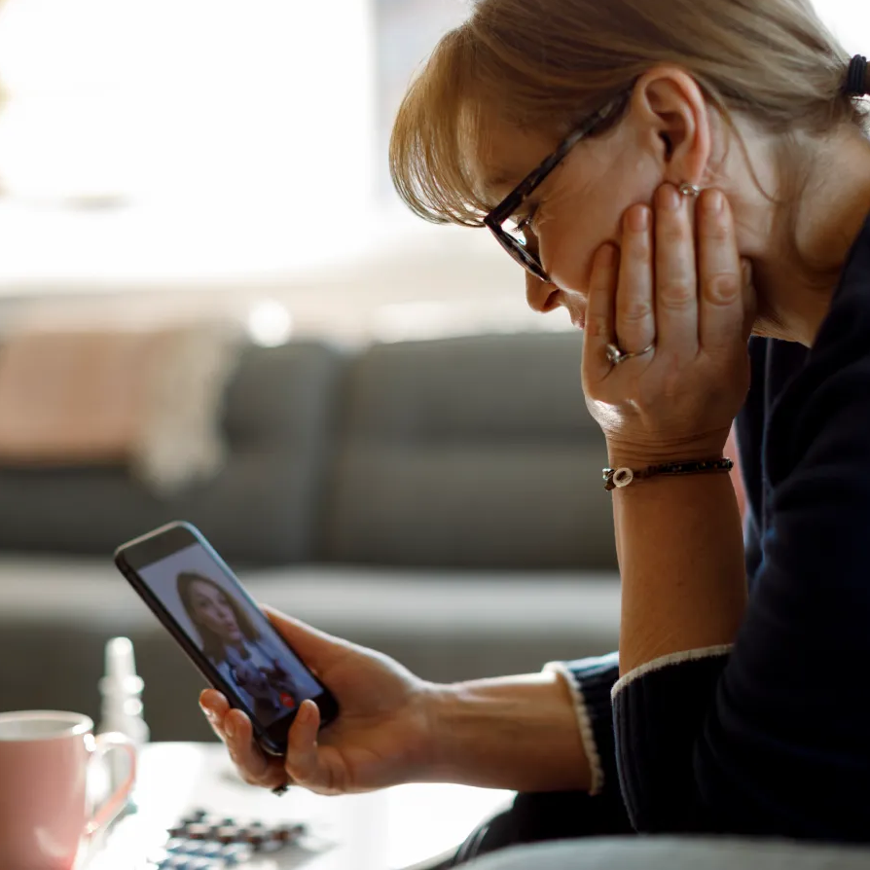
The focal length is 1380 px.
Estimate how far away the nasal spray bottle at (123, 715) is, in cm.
128.6
